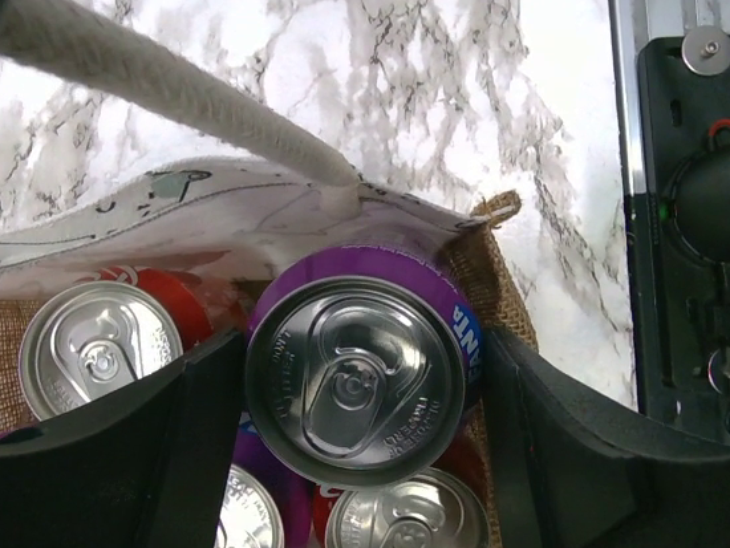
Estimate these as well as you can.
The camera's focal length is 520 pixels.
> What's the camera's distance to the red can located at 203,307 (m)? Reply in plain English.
The red can located at 203,307 is at a depth of 0.185 m.
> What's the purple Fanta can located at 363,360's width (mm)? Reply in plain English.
Side to side, the width of the purple Fanta can located at 363,360 is about 60 mm.
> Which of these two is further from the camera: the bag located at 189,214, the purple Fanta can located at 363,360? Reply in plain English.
From the camera's viewpoint, the farther of the bag located at 189,214 and the purple Fanta can located at 363,360 is the bag.
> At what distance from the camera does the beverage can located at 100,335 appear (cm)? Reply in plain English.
In camera coordinates, the beverage can located at 100,335 has a depth of 16.9 cm.
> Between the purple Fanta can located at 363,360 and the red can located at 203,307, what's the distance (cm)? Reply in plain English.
The vector from the purple Fanta can located at 363,360 to the red can located at 203,307 has a length of 8.6 cm.
